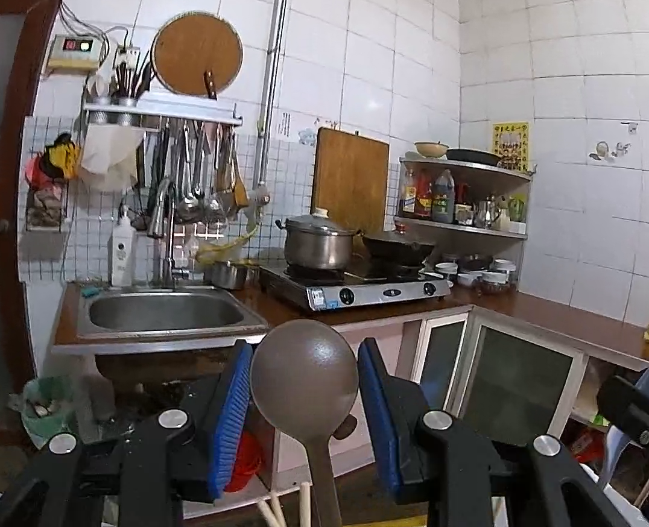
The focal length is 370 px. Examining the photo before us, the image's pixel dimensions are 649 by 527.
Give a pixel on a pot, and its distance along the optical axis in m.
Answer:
(321,249), 1.244 m

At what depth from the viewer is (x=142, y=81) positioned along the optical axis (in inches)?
43.60

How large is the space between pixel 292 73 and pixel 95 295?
1.191m

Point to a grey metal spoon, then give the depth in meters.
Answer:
[304, 375], 0.112 meters

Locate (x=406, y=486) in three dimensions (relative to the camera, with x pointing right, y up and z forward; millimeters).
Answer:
(17, -44, 63)

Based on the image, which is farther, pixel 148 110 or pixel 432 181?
pixel 432 181

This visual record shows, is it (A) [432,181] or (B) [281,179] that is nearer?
(B) [281,179]

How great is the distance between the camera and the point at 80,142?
991 mm

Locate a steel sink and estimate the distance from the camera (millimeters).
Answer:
(164,311), 1018 millimeters

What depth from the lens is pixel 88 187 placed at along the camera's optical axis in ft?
3.626

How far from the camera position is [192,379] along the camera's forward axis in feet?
3.131

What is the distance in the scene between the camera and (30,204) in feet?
3.106

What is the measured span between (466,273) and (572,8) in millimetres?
1719

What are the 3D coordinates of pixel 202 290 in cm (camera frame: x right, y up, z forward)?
(-43.1, -9.8, 126.9)

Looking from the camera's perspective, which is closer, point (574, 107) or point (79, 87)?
point (79, 87)

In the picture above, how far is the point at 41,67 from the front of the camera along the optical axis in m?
0.898

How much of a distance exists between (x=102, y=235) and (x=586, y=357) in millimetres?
1805

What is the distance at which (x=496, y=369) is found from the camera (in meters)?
1.416

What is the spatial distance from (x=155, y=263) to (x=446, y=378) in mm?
1294

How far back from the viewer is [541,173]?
5.712ft
